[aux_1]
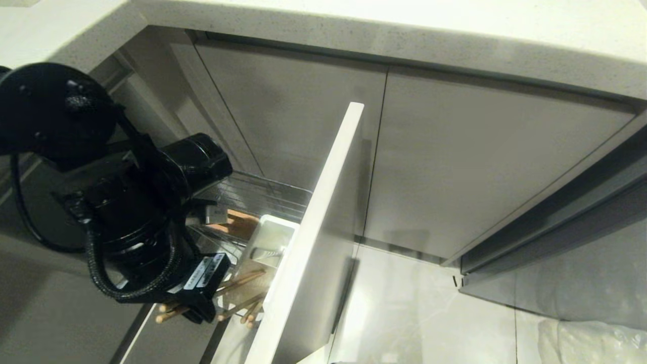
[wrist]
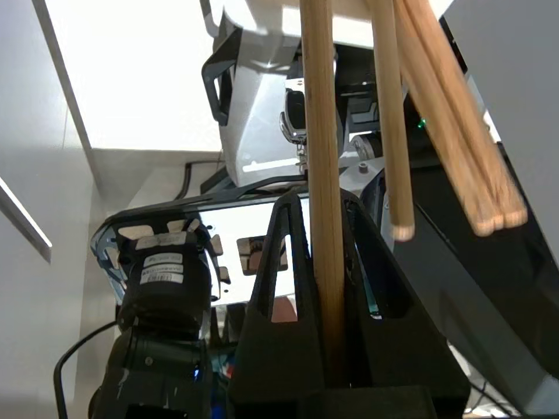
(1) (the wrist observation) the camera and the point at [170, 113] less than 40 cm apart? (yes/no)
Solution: No
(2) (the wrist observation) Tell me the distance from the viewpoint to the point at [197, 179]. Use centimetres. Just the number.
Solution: 127.4
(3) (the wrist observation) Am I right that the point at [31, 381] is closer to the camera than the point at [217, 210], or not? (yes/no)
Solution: No
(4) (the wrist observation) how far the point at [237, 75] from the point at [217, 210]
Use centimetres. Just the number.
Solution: 31.2
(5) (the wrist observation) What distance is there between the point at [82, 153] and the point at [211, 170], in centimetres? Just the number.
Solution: 39.8
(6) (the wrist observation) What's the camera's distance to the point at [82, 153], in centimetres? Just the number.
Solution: 93.7
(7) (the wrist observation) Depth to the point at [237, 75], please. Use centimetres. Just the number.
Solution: 61.4
